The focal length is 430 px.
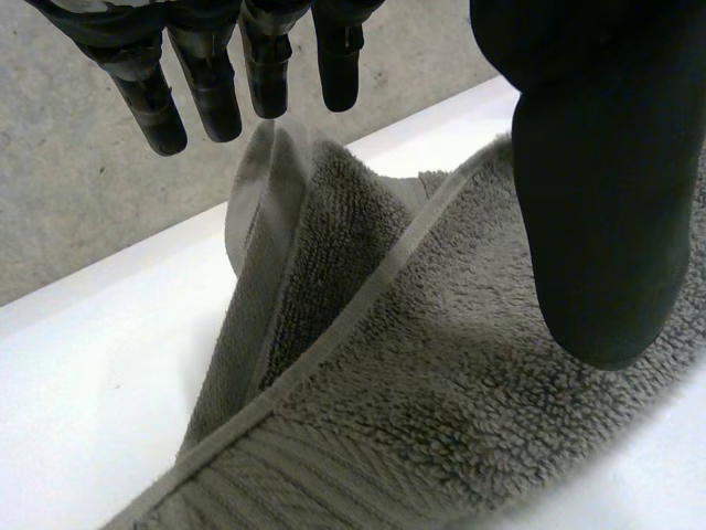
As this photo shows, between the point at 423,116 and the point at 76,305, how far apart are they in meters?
0.543

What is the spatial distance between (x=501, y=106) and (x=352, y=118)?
221 millimetres

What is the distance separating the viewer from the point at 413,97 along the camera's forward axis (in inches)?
28.09

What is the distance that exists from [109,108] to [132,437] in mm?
435

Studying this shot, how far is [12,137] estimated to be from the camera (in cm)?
48.8

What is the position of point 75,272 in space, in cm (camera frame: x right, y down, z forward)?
(-35.4, 0.4, 54.6)

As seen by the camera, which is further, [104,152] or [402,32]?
[402,32]

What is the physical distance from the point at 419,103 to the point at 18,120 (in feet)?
1.819

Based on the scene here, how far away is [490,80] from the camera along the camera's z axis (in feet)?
2.527

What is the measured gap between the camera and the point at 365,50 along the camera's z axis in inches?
25.80

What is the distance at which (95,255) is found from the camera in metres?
0.554

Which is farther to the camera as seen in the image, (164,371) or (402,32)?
(402,32)

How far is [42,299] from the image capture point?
0.494 meters

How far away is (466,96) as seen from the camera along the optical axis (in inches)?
28.39

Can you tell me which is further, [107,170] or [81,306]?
[107,170]

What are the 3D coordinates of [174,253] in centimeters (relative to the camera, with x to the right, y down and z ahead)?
(-20.2, -1.7, 48.7)

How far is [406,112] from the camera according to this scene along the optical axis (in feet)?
2.340

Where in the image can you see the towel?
(441, 385)
